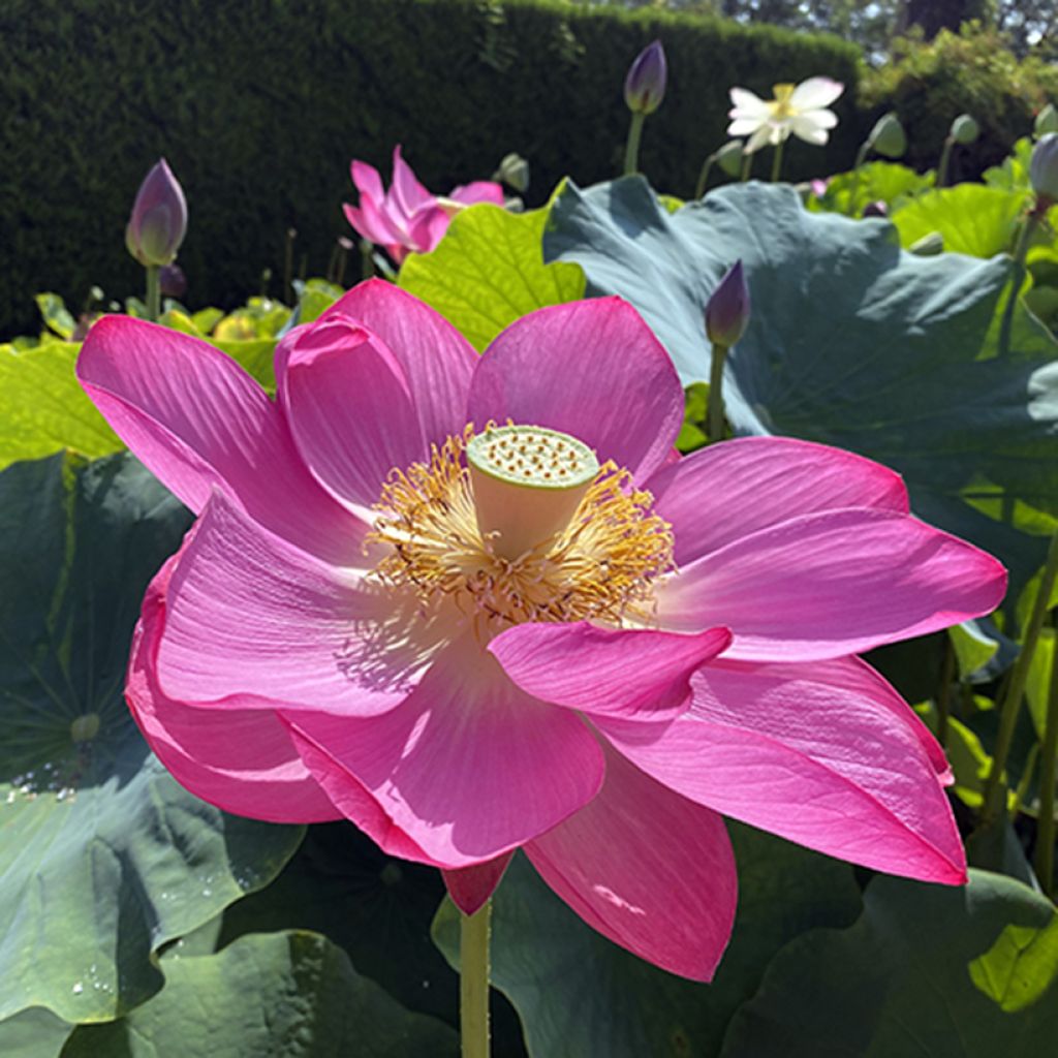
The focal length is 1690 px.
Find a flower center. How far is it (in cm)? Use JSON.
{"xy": [523, 529], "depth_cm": 43.8}
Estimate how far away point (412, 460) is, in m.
0.457
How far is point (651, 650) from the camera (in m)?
0.355
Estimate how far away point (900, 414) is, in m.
0.595
